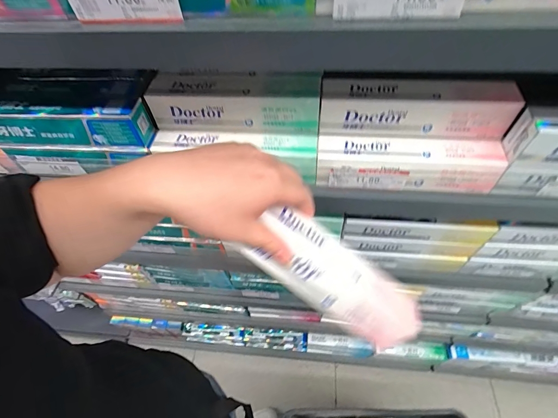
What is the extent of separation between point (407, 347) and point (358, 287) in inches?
34.73

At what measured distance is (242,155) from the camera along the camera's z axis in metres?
0.267

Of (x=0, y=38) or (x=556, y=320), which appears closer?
(x=0, y=38)

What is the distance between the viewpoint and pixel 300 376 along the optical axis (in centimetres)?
127.6

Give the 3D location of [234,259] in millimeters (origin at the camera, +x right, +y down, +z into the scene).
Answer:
(-95, 106, 668)

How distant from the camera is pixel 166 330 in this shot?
3.831 ft

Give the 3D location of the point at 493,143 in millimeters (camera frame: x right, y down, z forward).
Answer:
(277, -85, 407)

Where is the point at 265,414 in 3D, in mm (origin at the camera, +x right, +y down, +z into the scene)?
(-48, 742, 1139)

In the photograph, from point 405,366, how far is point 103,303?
3.592 ft

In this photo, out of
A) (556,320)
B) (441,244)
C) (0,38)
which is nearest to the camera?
(0,38)

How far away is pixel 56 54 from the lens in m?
0.302

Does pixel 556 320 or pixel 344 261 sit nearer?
pixel 344 261

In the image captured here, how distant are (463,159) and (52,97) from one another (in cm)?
55.4

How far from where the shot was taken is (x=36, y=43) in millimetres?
296

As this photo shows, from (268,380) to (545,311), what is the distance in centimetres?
96.9

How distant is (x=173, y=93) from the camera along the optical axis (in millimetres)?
418

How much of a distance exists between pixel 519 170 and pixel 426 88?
0.152m

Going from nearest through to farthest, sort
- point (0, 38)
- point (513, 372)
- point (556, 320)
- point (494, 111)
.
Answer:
point (0, 38)
point (494, 111)
point (556, 320)
point (513, 372)

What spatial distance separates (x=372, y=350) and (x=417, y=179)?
0.812 metres

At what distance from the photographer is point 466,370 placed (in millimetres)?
1137

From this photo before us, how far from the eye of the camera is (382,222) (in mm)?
515

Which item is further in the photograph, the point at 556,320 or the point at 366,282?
the point at 556,320

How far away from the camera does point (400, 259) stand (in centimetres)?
60.4
